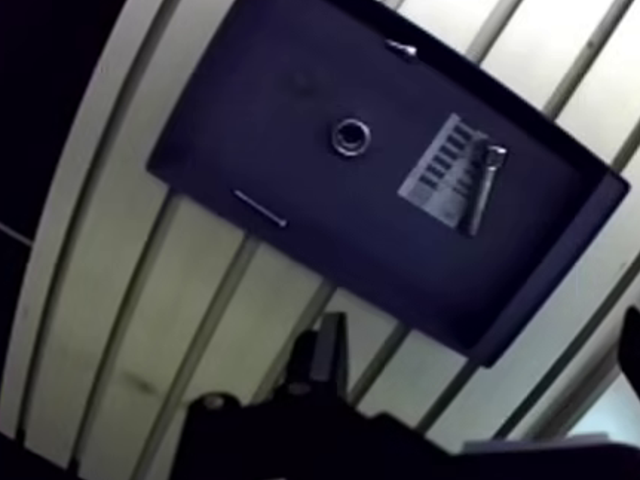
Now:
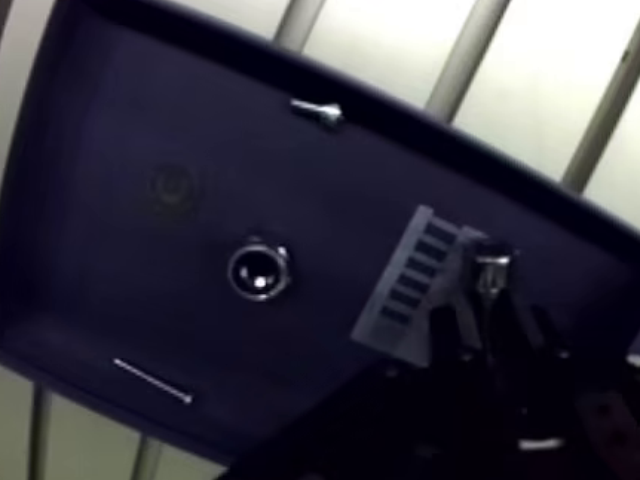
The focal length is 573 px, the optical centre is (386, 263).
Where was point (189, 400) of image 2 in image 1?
[283, 224]
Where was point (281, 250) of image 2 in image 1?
[367, 126]
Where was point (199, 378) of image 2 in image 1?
[294, 210]
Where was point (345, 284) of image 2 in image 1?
[400, 156]
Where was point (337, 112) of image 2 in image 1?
[414, 50]
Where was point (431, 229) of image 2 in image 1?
[457, 129]
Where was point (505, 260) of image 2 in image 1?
[503, 151]
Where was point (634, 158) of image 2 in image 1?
[590, 107]
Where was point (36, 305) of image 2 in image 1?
[186, 146]
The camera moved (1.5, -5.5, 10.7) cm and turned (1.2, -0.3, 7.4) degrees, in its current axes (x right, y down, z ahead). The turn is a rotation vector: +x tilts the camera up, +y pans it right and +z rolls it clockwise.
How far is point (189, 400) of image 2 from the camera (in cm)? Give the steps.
Same point in image 1: (283, 224)
Lens distortion: too large to triangulate
Depth by eye ≈ 18.7 cm
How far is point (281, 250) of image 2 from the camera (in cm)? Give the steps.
Same point in image 1: (367, 126)
Lens distortion: small
With the camera's turn undone = (367, 126) rotated by (-1.2, 0.3, -7.4) degrees = (353, 142)
Disparity in y = 142 − 250 = -108 px
Pixels from centre = 142 − 263 = -121 px
Depth = (focal length × move down − pixels from centre × move ahead) / disparity = (573 × (-5.5) − (-121) × 10.7) / (-108) = (-3151.5 − (-1294.7)) / (-108) = -1856.8 / (-108) = 17.2 cm
